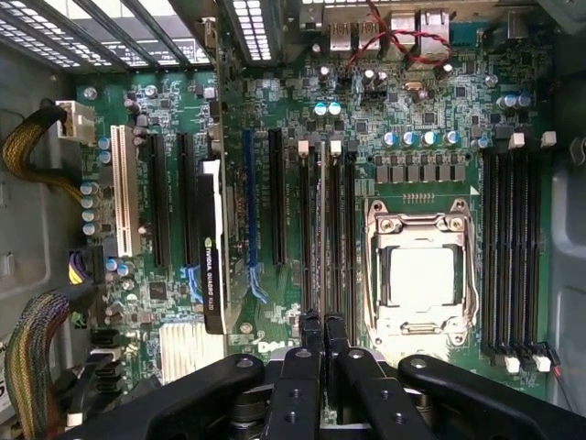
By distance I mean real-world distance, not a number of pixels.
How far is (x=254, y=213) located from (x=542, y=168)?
0.20 metres

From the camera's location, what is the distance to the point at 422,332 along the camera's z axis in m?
0.25

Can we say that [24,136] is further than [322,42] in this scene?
No

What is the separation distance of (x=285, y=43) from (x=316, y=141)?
7.0 centimetres

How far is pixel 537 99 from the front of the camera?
0.24 meters

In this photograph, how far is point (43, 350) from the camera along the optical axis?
0.581 ft

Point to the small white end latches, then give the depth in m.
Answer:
(336, 147), 0.226 m

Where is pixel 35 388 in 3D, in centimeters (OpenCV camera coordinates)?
(-12.8, 8.1, 17.7)

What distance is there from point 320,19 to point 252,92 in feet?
0.21

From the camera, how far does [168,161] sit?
0.25 meters

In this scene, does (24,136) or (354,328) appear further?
(354,328)

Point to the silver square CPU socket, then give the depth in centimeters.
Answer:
(419, 275), 24.4 centimeters

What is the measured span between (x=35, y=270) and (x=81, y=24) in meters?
0.14

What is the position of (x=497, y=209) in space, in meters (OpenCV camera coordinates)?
(0.141, -0.010, 0.246)

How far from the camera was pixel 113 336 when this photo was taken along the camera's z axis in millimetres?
250

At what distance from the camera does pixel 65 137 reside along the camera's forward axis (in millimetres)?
224

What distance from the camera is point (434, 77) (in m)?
0.24

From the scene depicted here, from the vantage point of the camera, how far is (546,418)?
0.07m

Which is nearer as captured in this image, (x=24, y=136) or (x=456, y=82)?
(x=24, y=136)
